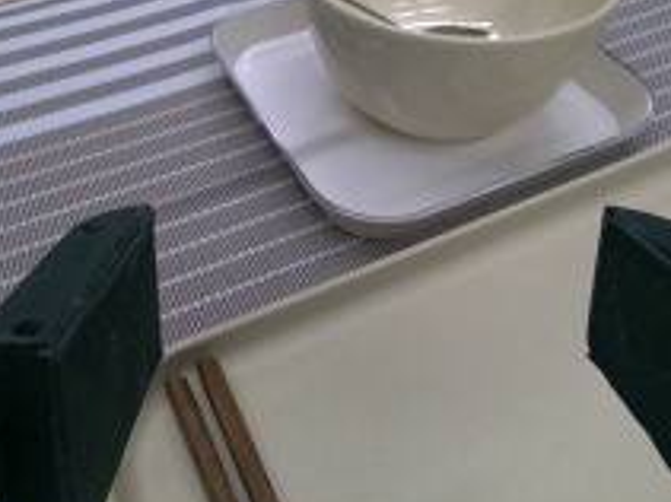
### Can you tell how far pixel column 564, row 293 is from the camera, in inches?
Depth: 9.1 in.

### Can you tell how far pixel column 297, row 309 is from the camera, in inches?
Depth: 8.4 in.

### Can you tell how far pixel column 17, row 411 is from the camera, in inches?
Depth: 2.6 in.

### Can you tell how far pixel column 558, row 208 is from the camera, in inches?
Depth: 9.8 in.

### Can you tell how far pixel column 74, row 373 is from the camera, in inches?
Depth: 2.7 in.

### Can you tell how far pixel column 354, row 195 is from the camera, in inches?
Depth: 10.1 in.

